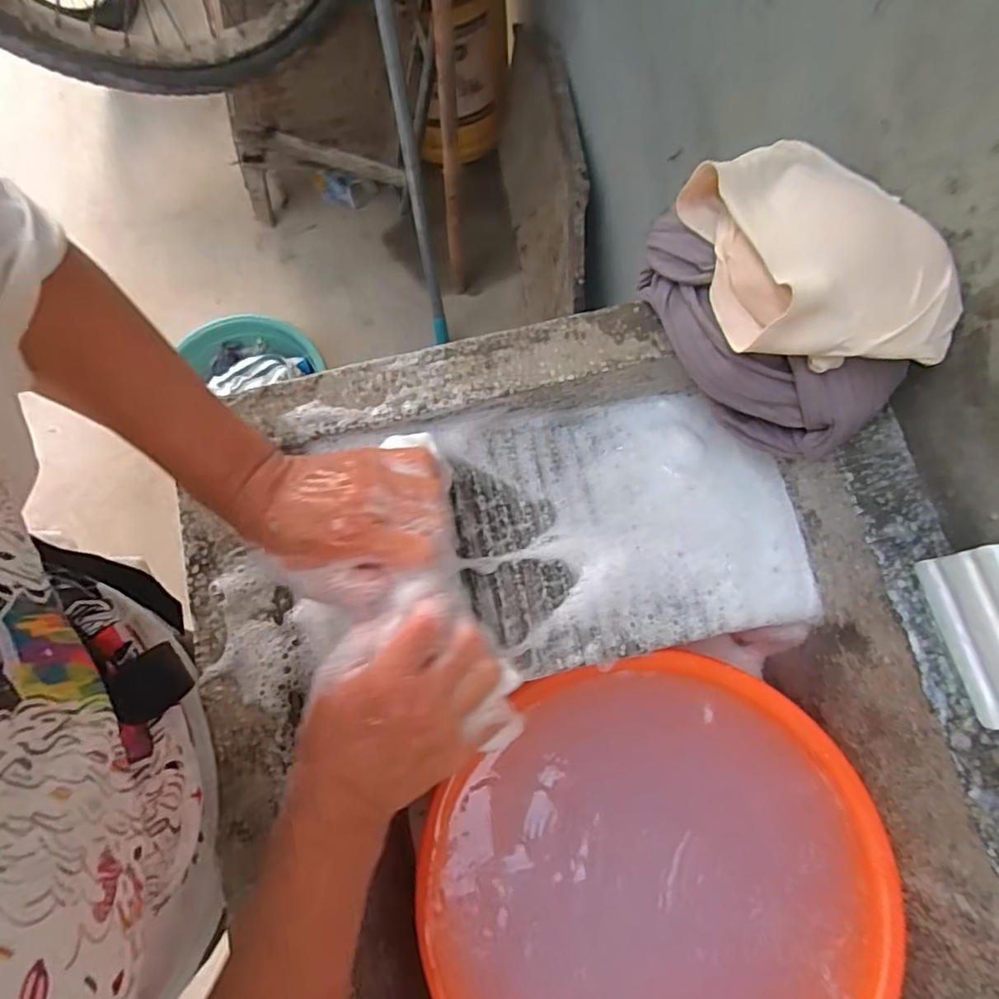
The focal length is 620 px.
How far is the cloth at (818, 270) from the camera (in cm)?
37.2
